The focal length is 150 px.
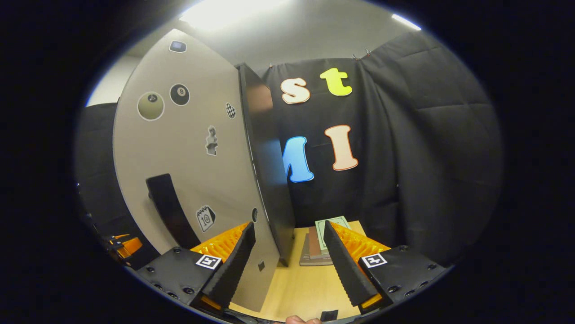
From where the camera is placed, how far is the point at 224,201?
0.24 metres

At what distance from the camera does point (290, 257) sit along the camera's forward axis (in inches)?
22.23

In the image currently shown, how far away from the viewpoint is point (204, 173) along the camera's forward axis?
207mm

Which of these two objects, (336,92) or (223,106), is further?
(336,92)

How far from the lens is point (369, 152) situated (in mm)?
780

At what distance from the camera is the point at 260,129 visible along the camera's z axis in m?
0.44

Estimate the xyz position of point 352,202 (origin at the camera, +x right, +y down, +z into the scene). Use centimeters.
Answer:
(42.8, 28.0, 85.4)

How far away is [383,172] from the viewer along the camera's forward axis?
72.9 centimetres

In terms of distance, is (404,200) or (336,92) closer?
(404,200)

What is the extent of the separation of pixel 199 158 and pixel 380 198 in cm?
94.5

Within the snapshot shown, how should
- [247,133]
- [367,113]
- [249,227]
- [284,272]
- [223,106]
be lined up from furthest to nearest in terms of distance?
[367,113] > [284,272] > [247,133] > [223,106] > [249,227]

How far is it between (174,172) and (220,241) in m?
0.12

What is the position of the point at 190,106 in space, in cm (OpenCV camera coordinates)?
(-16.3, -11.1, 17.8)

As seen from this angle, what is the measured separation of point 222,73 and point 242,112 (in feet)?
0.48

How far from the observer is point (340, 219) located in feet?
2.22

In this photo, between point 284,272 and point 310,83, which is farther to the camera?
point 310,83

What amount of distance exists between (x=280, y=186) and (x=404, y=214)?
70.1 centimetres

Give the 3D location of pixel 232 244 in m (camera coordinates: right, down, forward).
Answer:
(-0.047, 0.074, 0.096)

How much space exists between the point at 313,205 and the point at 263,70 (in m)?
1.15

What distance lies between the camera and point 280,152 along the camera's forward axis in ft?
2.27

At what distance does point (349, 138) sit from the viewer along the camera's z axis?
82.1 centimetres

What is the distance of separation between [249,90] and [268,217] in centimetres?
45.6

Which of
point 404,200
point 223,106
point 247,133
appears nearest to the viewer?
point 223,106
